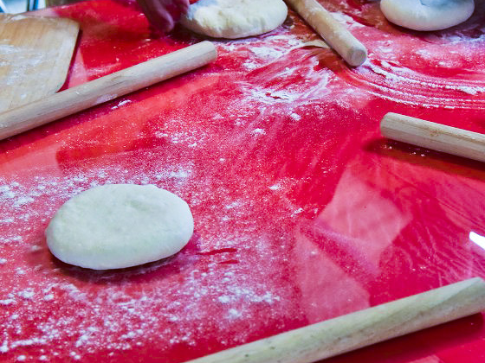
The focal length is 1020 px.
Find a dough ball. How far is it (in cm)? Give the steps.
Pixel: (119, 226)
Edges: (46, 235), (193, 217)
Apparent span = √((193 − 46)² + (235 − 217)²) = 148 px
Real span ≈ 9.9 cm
Depth = focal length × real span / apparent span = 1020 × 9.9 / 148 = 68.2 cm
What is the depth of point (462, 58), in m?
0.904
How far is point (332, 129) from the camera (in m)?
0.802
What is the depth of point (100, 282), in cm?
66.1
